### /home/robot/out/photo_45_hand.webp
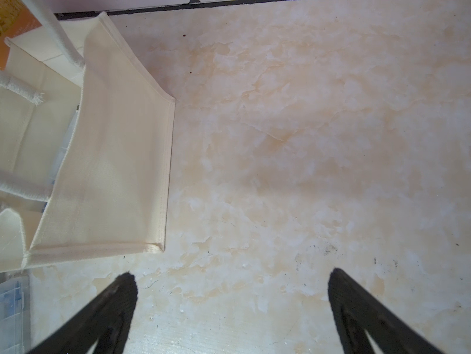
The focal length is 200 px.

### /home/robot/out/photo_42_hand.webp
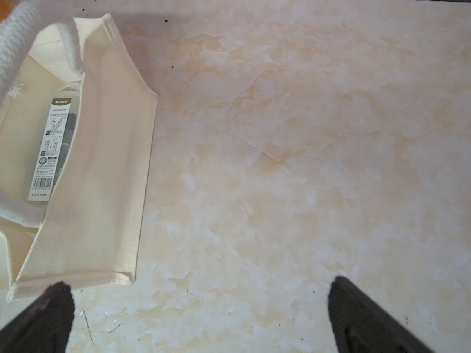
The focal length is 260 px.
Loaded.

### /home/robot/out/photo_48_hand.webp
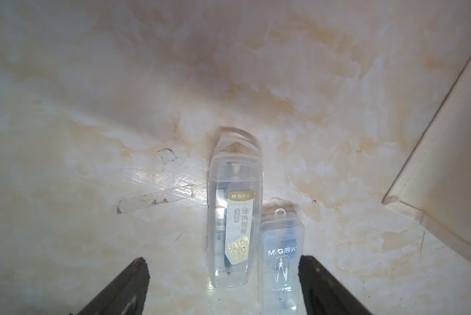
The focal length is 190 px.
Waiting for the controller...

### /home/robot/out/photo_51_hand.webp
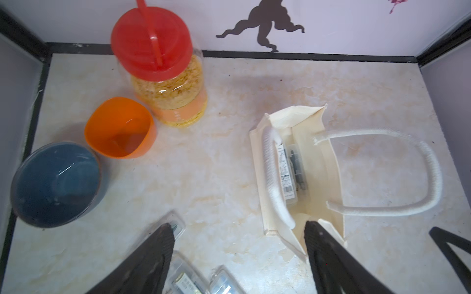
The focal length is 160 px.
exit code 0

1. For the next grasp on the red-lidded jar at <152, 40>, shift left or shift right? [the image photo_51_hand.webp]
left
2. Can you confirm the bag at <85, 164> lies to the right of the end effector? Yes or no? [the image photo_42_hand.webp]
no
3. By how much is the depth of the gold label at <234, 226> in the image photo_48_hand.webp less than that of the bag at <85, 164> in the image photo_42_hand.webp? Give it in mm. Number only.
70
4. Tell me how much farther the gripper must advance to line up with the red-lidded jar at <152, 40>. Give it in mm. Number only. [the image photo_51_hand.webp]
159
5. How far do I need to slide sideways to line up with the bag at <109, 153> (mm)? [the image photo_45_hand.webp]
left 132
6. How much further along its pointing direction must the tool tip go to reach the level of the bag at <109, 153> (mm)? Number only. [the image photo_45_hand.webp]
132
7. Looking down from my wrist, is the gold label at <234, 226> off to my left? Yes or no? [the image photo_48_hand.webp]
no
